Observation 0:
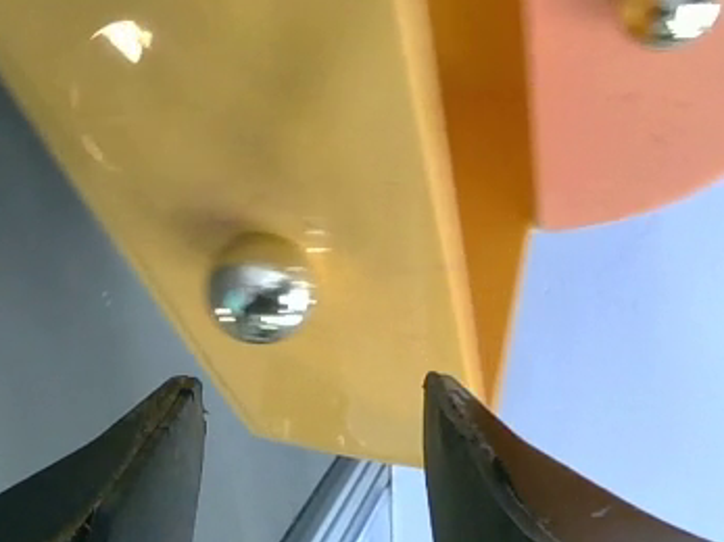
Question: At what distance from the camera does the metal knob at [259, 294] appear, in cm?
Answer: Estimated at 16.4 centimeters.

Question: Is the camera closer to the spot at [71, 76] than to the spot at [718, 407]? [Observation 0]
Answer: yes

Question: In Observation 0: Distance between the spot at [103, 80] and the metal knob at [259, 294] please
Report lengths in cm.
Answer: I get 5.1 centimeters.

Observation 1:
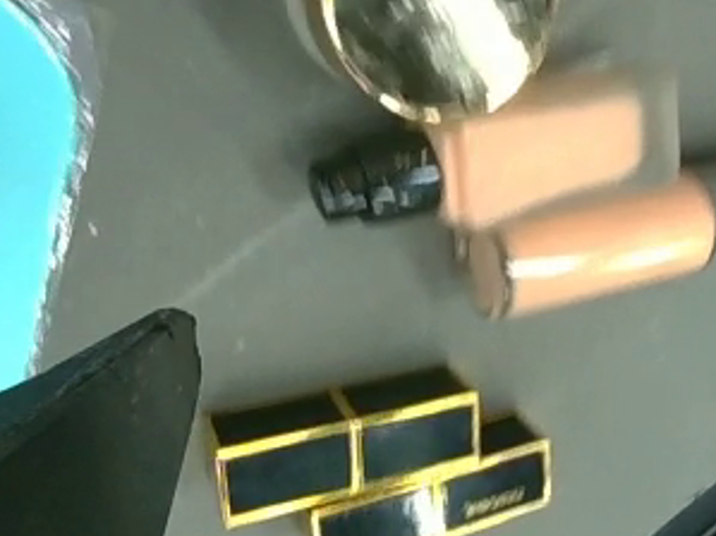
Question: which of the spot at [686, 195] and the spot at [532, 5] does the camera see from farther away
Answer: The spot at [686, 195] is further.

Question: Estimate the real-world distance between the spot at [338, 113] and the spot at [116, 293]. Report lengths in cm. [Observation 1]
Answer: My estimate is 7.4 centimeters.

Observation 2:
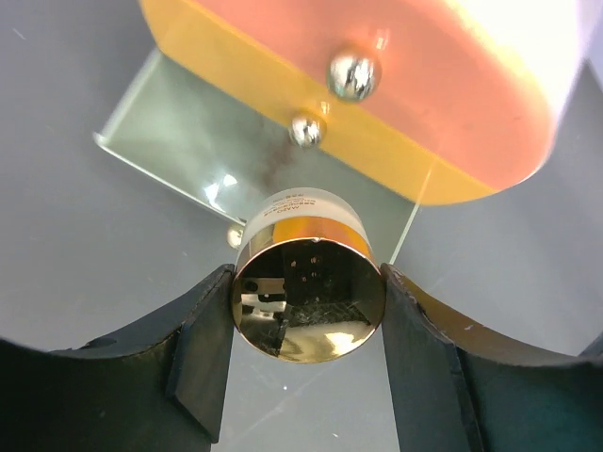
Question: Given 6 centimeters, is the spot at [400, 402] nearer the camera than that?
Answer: no

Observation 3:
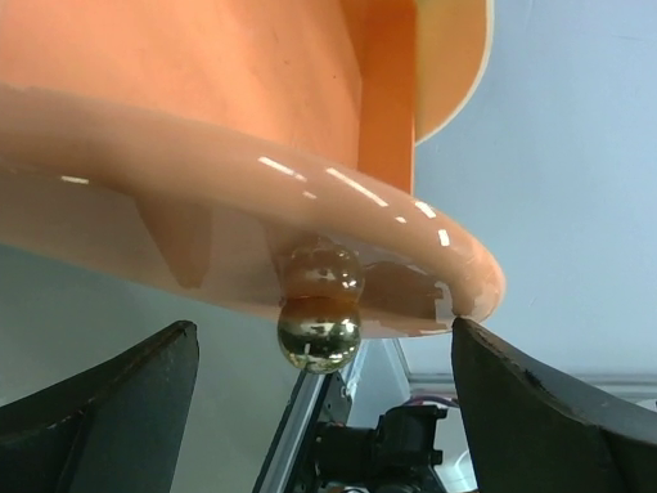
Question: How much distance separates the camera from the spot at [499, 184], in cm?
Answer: Depth: 63.9 centimeters.

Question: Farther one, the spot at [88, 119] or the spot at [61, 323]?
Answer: It would be the spot at [61, 323].

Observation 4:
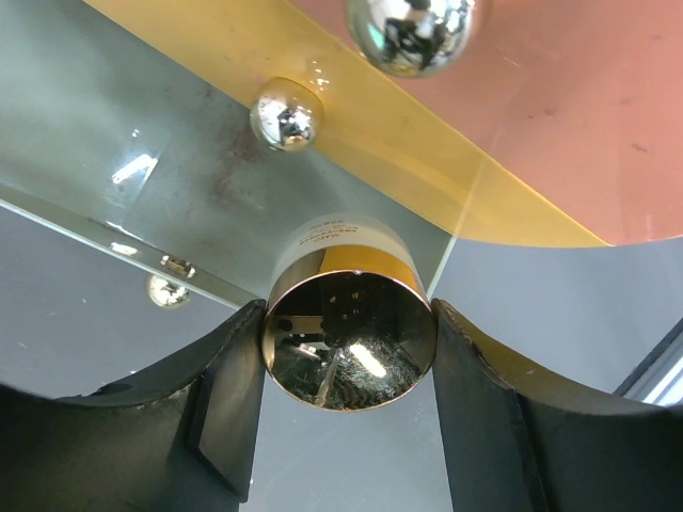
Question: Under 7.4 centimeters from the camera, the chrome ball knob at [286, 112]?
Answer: no

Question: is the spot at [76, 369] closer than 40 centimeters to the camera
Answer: yes

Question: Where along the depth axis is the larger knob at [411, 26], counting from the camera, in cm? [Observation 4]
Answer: I'd estimate 6.1 centimeters.

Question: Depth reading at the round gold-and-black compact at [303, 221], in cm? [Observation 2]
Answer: It's 13.2 centimeters away.

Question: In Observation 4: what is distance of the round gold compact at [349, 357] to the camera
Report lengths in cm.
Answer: Close to 12.8 centimeters.

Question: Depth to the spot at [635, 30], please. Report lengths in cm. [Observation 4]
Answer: 6.1 centimeters or so.

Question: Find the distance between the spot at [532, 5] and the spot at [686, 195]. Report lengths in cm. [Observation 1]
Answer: Around 8.6 centimeters.

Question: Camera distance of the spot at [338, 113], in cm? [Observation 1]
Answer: 24.9 centimeters, roughly.

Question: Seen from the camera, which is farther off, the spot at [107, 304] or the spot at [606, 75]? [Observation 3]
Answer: The spot at [606, 75], it's more distant.

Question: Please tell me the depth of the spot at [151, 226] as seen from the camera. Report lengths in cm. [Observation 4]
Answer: 24.2 centimeters or so.

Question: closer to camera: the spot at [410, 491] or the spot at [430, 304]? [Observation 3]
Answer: the spot at [430, 304]

